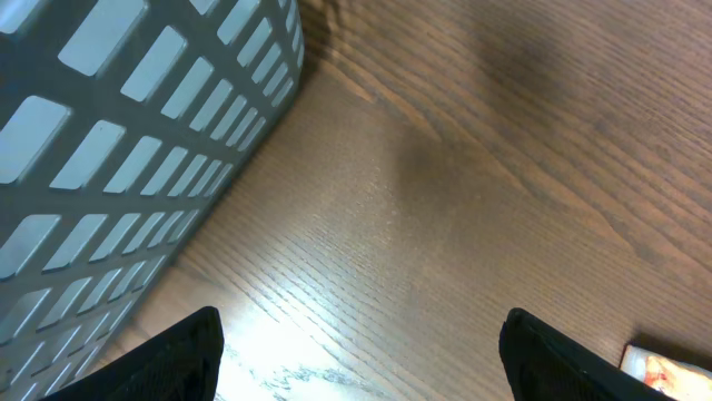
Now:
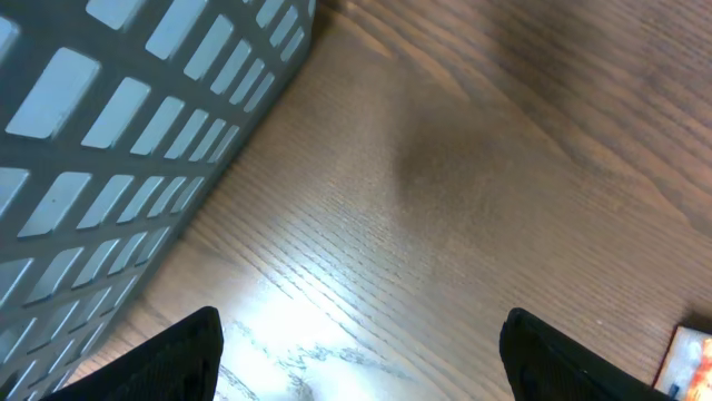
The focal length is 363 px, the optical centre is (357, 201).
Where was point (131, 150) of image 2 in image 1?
[141, 192]
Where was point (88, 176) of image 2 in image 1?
[104, 216]
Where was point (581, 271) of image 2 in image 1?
[542, 295]
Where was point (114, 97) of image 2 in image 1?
[132, 152]
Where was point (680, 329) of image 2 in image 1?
[629, 347]
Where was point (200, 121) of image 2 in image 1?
[200, 163]
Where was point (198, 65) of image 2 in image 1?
[201, 120]
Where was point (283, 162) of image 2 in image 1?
[271, 194]
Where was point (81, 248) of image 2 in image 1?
[90, 278]
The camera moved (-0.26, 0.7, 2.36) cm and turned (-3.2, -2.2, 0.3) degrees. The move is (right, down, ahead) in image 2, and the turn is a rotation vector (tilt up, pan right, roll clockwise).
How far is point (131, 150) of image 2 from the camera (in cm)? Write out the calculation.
Same point in image 1: (141, 192)
Lens distortion: small
Without the rotation = (141, 192) rotated by (3.2, 2.2, -0.3) degrees = (159, 173)
Shift in x = 159 - 131 = 28 px
Pixels from centre = 159 - 357 = -198 px
Depth = (focal length * move right - pixels from centre * move ahead) / shift = (363 * (-0.26) - (-198) * 2.36) / 28 = (-94.38 - (-467.28)) / 28 = 372.9 / 28 = 13.3 cm
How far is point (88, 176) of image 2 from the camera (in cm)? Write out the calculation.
Same point in image 1: (104, 216)
Lens distortion: small
Without the rotation = (104, 216) rotated by (3.2, 2.2, -0.3) degrees = (124, 197)
Shift in x = 124 - 88 = 36 px
Pixels from centre = 124 - 357 = -233 px
Depth = (focal length * move right - pixels from centre * move ahead) / shift = (363 * (-0.26) - (-233) * 2.36) / 36 = (-94.38 - (-549.88)) / 36 = 455.5 / 36 = 12.7 cm
